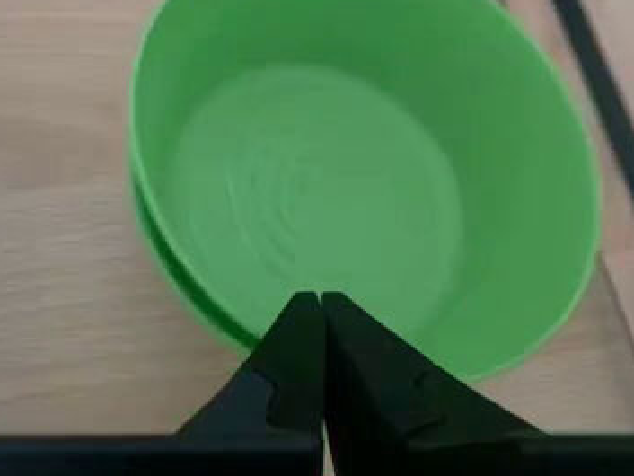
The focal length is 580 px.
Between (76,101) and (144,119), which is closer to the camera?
(144,119)

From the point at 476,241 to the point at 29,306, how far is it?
0.447 ft

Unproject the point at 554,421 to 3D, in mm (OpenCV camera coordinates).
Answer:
(76, 59, 196)

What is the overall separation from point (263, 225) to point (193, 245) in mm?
22

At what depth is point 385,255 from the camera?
0.582 ft

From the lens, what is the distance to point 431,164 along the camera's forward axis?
18.7 cm

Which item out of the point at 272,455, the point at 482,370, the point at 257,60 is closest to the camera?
the point at 272,455

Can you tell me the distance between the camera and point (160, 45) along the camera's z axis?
0.140 metres

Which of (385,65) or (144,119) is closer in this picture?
(144,119)

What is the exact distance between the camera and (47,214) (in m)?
0.179

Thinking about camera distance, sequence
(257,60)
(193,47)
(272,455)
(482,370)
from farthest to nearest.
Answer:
1. (257,60)
2. (193,47)
3. (482,370)
4. (272,455)

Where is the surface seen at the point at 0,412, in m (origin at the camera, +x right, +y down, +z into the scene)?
(-0.090, 0.050, 0.160)

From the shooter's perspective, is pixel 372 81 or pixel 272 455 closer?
pixel 272 455

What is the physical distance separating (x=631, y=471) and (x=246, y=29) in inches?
6.00

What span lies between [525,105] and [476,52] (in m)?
0.020

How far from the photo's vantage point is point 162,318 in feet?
0.582

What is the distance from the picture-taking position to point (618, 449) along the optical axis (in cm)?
3.7

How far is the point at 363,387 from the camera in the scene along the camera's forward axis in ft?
0.242

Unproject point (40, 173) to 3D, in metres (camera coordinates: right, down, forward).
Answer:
(-0.090, -0.021, 0.182)

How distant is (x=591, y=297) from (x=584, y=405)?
3.7cm

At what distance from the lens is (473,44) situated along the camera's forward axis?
169 mm

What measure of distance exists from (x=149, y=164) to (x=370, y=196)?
0.225 ft

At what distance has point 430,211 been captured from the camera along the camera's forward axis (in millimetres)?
184
